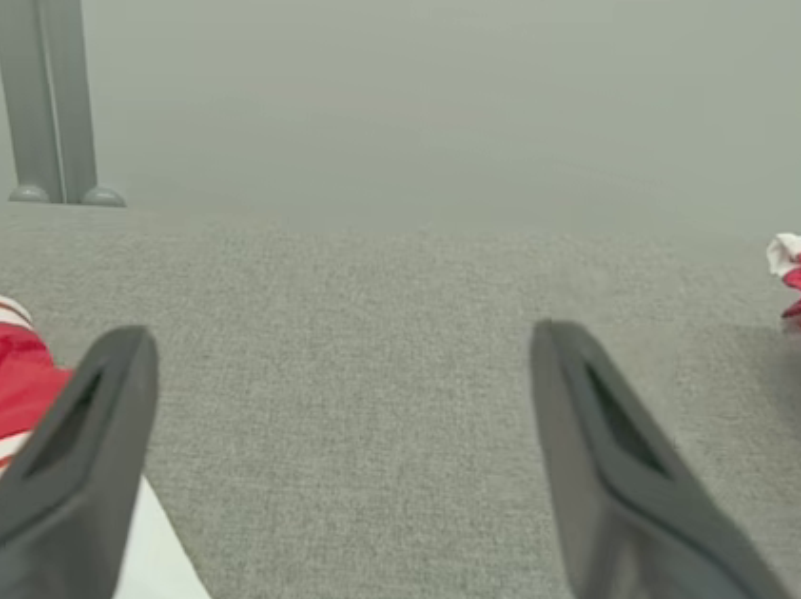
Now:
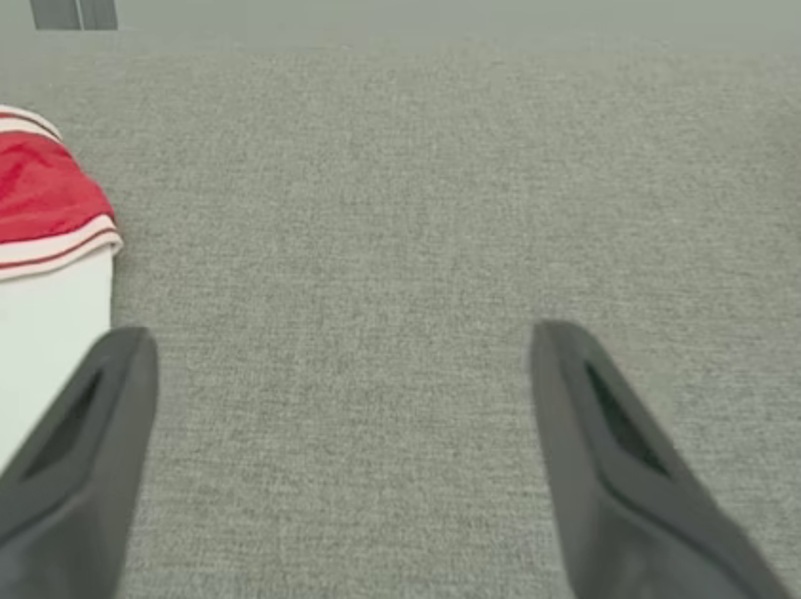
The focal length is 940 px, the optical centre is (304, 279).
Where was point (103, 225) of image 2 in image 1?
hidden
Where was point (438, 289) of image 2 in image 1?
[384, 498]
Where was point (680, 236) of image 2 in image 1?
hidden
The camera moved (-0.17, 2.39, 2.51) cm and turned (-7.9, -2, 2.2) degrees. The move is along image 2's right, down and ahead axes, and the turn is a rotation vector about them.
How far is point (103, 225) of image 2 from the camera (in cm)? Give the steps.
Same point in image 1: hidden, so can't triangulate
Estimated depth ≈ 28.9 cm
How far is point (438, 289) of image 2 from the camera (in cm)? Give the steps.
Same point in image 1: (384, 498)
Lens distortion: small
Corrected for the turn = (384, 498) rotated by (7.9, 2, -2.2) degrees = (421, 362)
Shift in y = 362 − 289 = 73 px
Pixels from centre = 362 − 279 = 83 px
Depth = (focal length × move down − pixels from centre × move ahead) / shift = (940 × 2.39 − 83 × 2.51) / 73 = (2246.6 − 208.33) / 73 = 2038.27 / 73 = 27.9 cm
